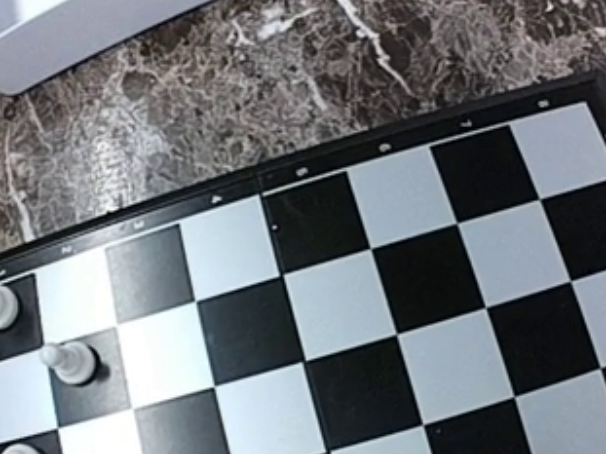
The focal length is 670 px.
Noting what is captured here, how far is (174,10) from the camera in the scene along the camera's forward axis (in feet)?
0.971

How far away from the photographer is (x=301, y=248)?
235mm

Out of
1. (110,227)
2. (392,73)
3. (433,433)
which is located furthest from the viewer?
(392,73)

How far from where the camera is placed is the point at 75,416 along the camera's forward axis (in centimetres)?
22.8

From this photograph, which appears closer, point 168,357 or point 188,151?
point 168,357

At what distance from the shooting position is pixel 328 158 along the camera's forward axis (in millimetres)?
246

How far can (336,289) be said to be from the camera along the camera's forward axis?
0.749ft

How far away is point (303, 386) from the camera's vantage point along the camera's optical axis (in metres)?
0.219

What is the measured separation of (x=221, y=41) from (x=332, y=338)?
0.482 feet

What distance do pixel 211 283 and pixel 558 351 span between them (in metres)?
0.123

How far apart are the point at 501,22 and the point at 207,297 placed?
0.558ft

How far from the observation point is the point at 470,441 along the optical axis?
20.4 cm

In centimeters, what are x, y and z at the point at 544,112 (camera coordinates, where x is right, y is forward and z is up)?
(9.0, 23.9, 4.4)

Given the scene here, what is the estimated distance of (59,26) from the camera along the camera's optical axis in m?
0.276

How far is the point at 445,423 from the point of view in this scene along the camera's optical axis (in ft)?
0.679

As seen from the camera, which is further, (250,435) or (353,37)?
(353,37)

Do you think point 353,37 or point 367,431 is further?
point 353,37

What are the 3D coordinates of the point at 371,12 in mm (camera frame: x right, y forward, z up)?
(30, 285, 95)

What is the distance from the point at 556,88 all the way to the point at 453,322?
0.101 meters

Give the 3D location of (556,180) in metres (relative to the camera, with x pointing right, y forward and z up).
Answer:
(0.091, 0.229, 0.018)

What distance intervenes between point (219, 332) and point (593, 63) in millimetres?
189

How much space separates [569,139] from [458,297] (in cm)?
7.4

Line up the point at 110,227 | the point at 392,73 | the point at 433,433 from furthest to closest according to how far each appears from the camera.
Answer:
the point at 392,73 → the point at 110,227 → the point at 433,433
